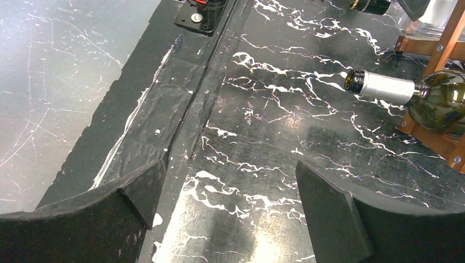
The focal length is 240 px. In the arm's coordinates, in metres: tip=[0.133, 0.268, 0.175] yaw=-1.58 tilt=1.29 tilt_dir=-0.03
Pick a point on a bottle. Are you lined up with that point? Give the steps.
Bottle: at (431, 97)
Where the gripper would land, going straight down: (221, 201)
Gap right in the image ≈ 0.230 m
Gap up in the image ≈ 0.099 m
Image right, in the arm's axes = (cos(yaw), sin(yaw)) = (cos(-1.58), sin(-1.58)) = (-0.009, -1.000)
Image up, in the arm's axes = (-sin(yaw), cos(yaw)) = (1.000, -0.009)
Move = gap right · image right + gap up · image up = 0.230 · (-0.009, -1.000) + 0.099 · (1.000, -0.009) = (0.097, -0.231) m
New position = tip + move = (0.133, 0.268) + (0.097, -0.231) = (0.230, 0.037) m
Distance to move = √(0.097² + (-0.231)²) = 0.251 m
Lined up (within 0.02 m)? 0.251 ≥ 0.02, so no
